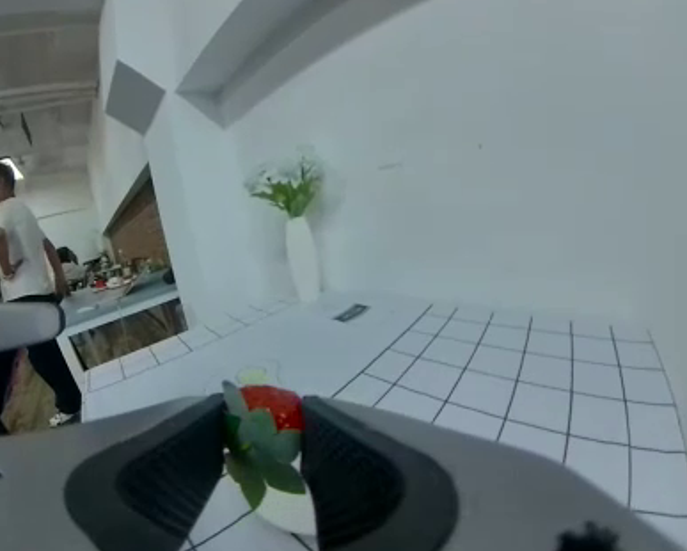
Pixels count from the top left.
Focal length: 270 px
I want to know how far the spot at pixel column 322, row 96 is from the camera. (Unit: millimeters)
Somewhere near 536 mm.

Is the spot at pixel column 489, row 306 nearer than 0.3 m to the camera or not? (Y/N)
N.

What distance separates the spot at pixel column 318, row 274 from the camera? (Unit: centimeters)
I'd estimate 64.4 cm.

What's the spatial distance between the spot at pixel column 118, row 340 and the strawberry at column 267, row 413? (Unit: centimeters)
Looks like 293.4 cm.

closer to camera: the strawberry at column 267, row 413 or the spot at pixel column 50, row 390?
The strawberry at column 267, row 413 is nearer the lens.

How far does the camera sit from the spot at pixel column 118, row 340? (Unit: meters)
2.001 m.

